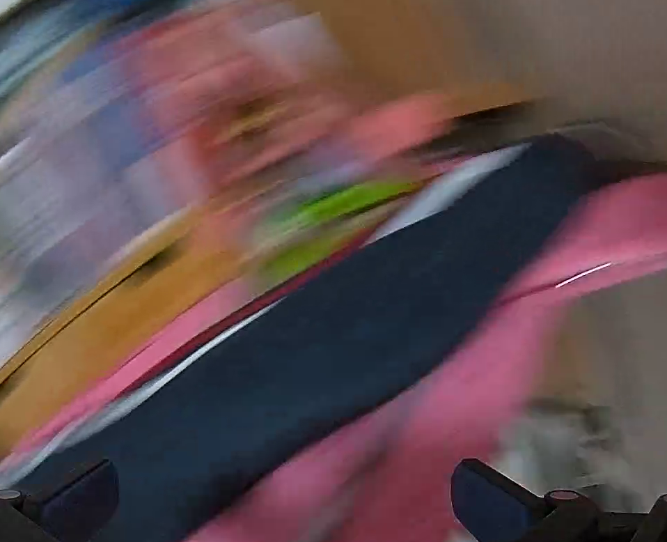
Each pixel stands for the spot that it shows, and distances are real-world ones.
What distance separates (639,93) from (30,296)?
0.592 metres

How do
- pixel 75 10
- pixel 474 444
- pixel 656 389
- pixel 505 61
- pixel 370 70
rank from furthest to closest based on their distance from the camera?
pixel 75 10, pixel 370 70, pixel 505 61, pixel 474 444, pixel 656 389

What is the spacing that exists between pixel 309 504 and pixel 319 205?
0.795 ft

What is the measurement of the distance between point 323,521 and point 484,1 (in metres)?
0.362

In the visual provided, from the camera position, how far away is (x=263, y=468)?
9.80 inches

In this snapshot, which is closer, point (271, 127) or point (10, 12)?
point (271, 127)

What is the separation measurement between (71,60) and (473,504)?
60.3 cm

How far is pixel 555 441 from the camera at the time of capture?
18.0 centimetres

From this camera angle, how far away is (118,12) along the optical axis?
1.664ft

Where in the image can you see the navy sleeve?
(311, 376)

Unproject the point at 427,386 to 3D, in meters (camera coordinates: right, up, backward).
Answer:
(0.046, -0.055, -0.249)

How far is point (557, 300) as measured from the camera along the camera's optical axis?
249 mm

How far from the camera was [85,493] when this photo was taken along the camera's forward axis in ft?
0.325

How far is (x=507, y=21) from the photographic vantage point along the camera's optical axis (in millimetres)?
345

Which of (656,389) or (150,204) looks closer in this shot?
(656,389)

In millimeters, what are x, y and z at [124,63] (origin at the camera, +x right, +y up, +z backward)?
(-226, 240, -524)

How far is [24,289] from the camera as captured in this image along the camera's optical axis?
503 mm

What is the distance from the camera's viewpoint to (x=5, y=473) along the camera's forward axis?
421mm
